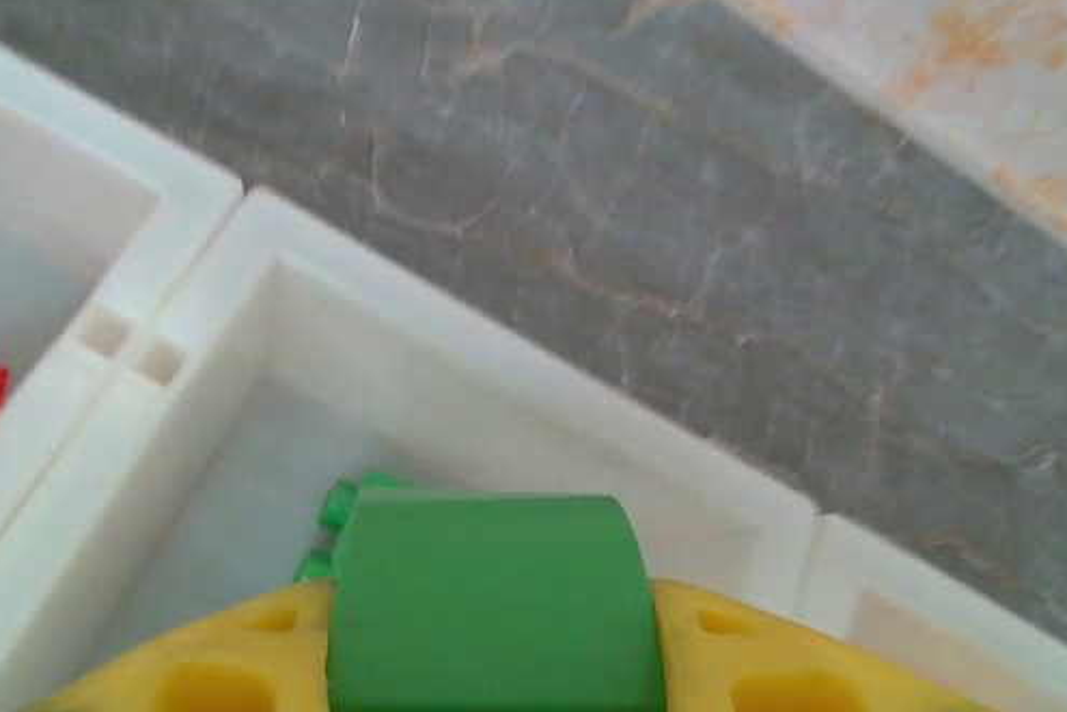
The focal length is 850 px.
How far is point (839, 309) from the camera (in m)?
0.276
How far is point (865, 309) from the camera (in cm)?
27.9
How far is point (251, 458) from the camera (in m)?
0.204
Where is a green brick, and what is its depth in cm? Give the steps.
Pixel: (496, 656)
Edge pixels: (328, 660), (660, 660)
Size in the image = 660 - 328 = 332 px
Physical size ≈ 2.9 cm
Depth = focal length × physical size / size in the image = 850 × 2.9 / 332 = 7.4 cm
